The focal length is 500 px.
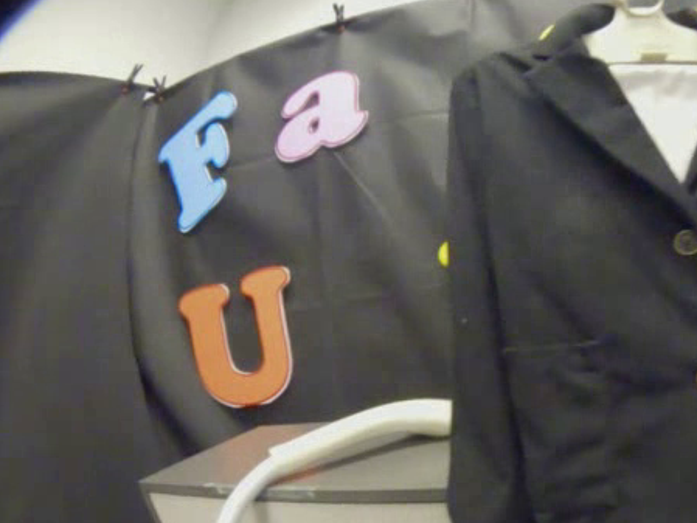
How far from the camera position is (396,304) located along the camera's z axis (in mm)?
961

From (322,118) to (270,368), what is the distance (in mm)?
616

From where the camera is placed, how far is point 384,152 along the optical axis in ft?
3.33

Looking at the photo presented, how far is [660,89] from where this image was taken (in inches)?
15.87

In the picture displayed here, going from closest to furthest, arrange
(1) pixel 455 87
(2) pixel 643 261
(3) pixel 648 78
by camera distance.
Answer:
(2) pixel 643 261 < (3) pixel 648 78 < (1) pixel 455 87

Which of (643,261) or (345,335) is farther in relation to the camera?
(345,335)

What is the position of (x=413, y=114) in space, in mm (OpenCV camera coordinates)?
(98, -344, 997)

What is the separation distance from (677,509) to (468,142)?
1.440 ft

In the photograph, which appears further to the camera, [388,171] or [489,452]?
[388,171]

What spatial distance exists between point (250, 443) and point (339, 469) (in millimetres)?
285

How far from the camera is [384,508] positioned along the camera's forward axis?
1.431ft

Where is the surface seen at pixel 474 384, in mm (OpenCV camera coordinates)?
(108, 122, 412)

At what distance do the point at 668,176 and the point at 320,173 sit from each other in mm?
803

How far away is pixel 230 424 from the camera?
3.713 feet

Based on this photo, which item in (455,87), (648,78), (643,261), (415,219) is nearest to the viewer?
(643,261)

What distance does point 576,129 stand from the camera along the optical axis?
41.5cm

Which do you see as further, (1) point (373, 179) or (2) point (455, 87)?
(1) point (373, 179)

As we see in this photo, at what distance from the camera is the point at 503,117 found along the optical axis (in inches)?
18.15

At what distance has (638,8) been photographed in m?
0.46

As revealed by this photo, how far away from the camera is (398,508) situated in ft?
1.41

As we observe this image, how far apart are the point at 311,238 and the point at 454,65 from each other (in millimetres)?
490

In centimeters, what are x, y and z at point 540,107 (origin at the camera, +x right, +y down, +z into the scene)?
(16.3, -17.5, 44.0)

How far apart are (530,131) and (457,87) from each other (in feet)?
0.45
